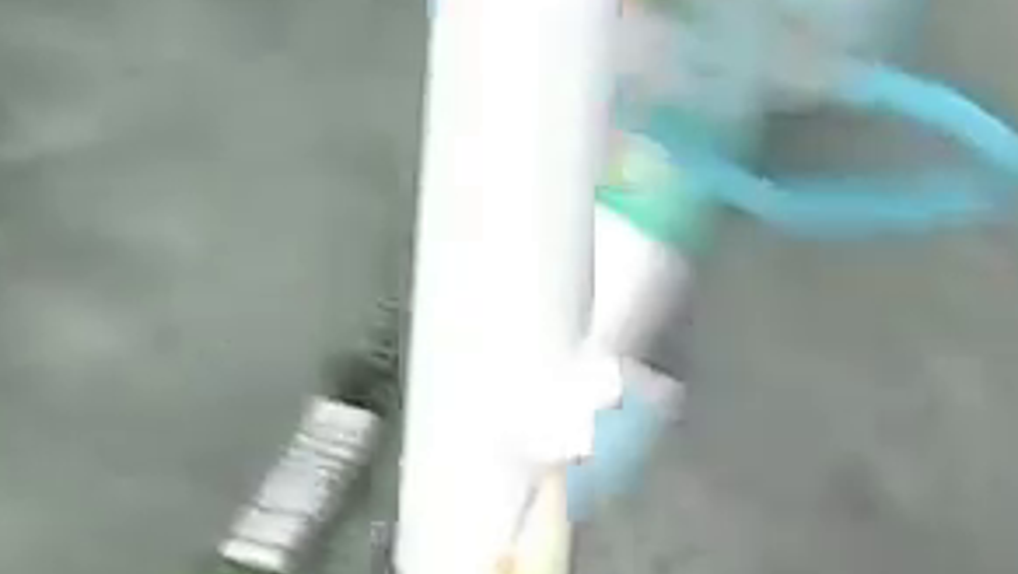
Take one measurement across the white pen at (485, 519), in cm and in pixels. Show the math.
Actual span ≈ 1.3 cm
Opposite edges: (400, 511), (567, 527)
Apparent span = √((567 − 400)² + (527 − 511)²) = 168 px
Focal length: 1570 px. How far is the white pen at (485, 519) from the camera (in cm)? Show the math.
Distance = focal length × actual span ÷ apparent span = 1570 × 1.3 ÷ 168 = 12.1 cm
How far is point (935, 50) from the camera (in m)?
0.256
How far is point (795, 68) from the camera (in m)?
0.253
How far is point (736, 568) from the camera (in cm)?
25.7
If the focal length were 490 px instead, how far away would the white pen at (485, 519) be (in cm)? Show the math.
Distance = focal length × actual span ÷ apparent span = 490 × 1.3 ÷ 168 = 3.8 cm
